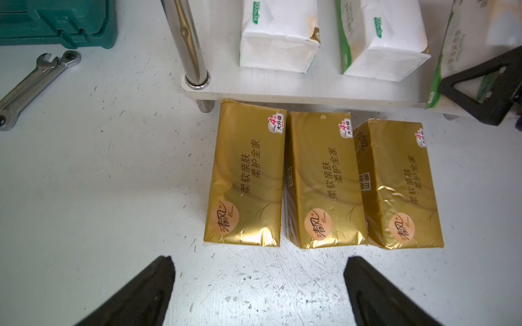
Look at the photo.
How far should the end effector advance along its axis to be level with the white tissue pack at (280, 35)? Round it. Approximately 17cm.
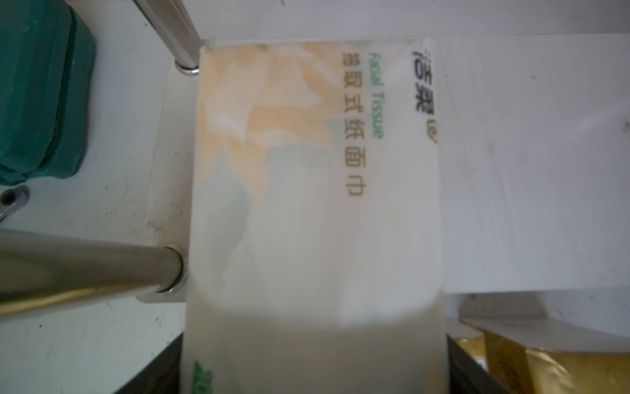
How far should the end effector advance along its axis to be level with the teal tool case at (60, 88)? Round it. Approximately 18cm.
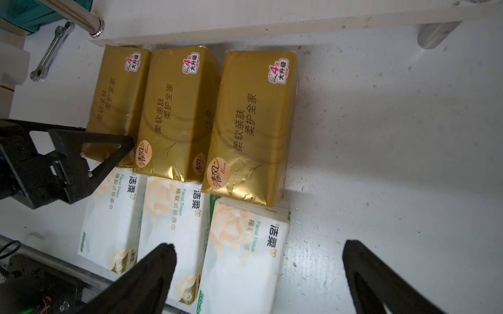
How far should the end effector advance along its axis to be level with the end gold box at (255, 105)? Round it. Approximately 12cm.
